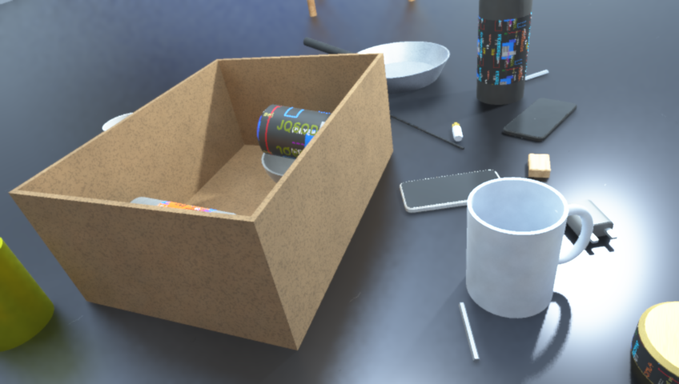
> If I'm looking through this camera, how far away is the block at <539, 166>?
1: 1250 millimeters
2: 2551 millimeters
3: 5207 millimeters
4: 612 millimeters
4
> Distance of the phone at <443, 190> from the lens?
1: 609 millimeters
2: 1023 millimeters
1
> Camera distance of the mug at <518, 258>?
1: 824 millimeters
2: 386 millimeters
2
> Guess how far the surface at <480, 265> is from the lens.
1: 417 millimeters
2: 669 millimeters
1
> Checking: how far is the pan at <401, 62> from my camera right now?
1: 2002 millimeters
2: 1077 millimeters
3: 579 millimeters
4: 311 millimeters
2
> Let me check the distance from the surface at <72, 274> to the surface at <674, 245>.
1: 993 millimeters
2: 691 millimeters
2
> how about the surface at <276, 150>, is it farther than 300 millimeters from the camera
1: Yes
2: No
1
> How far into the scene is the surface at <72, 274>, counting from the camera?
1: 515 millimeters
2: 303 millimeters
1
